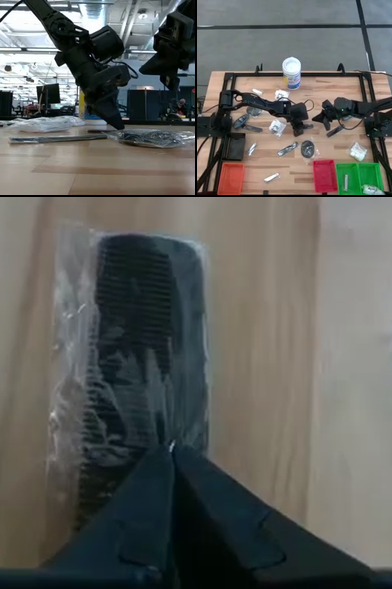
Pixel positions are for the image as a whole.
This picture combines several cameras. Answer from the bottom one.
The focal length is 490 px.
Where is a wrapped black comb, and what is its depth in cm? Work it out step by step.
Position in the image: (135, 366)
Edges: (51, 379), (209, 384)
Apparent size = sqrt((209 - 51)^2 + (384 - 379)^2) = 158 px
Real size: about 3.5 cm
Distance = focal length * real size / apparent size = 490 * 3.5 / 158 = 10.9 cm
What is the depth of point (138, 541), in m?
0.064
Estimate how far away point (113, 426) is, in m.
0.102
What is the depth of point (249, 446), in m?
0.109
